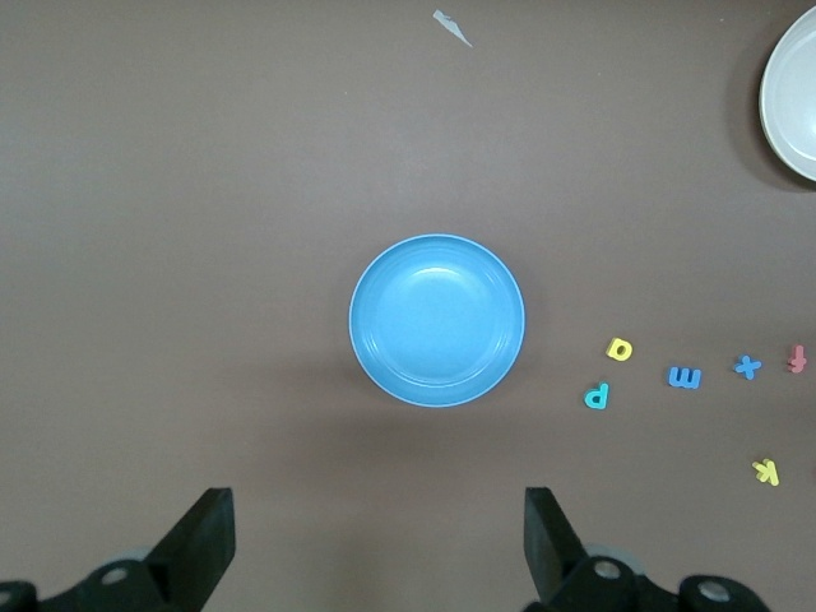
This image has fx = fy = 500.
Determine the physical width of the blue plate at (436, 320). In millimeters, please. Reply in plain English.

The physical width of the blue plate at (436, 320) comes out to 196 mm.

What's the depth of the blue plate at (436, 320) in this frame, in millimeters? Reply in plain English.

In this image, the depth of the blue plate at (436, 320) is roughly 573 mm.

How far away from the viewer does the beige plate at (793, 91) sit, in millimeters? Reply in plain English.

The beige plate at (793, 91) sits 534 mm from the camera.

